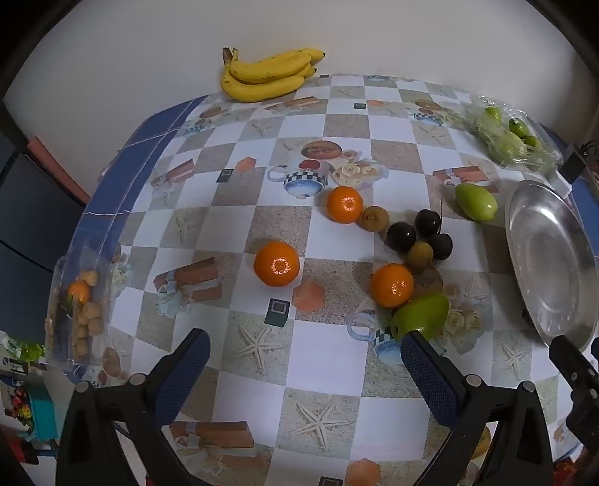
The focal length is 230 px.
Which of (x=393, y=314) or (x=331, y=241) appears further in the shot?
(x=331, y=241)

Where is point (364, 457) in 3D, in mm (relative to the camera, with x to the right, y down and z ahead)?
(54, 172, 145)

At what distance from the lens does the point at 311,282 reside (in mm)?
216

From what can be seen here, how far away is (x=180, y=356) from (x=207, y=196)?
0.835 ft

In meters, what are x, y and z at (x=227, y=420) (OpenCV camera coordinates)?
(-0.073, 0.151, 0.175)

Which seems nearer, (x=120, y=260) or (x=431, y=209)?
(x=431, y=209)

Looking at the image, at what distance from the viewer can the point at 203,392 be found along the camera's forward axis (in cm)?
18.9

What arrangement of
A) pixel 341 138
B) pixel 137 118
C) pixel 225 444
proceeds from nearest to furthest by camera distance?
pixel 225 444
pixel 341 138
pixel 137 118

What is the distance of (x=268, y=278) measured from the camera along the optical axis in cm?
19.7

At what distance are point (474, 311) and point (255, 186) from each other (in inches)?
11.24

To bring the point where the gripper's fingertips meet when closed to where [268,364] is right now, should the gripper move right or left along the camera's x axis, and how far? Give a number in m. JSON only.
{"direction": "left", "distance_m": 0.032}

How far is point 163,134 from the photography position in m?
0.400

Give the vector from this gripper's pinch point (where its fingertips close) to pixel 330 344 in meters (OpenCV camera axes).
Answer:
(0.024, 0.036, 0.061)

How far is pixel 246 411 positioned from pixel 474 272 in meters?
0.263

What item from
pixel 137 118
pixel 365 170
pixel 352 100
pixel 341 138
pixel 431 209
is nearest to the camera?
pixel 431 209

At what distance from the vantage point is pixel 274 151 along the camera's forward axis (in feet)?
0.960

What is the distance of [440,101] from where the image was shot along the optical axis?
0.300 metres

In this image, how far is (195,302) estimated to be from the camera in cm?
22.7

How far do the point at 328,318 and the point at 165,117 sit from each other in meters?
0.638

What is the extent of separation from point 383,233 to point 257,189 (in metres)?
0.159

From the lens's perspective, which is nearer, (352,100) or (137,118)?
(352,100)

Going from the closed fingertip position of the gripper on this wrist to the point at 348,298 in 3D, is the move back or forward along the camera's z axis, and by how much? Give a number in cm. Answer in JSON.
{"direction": "forward", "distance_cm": 7.4}

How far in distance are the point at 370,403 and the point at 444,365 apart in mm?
126

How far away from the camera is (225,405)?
0.596 feet

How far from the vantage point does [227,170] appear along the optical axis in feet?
0.964

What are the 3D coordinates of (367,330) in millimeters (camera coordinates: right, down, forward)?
(56, 59, 190)

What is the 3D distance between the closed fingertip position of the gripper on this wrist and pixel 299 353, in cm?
7.7
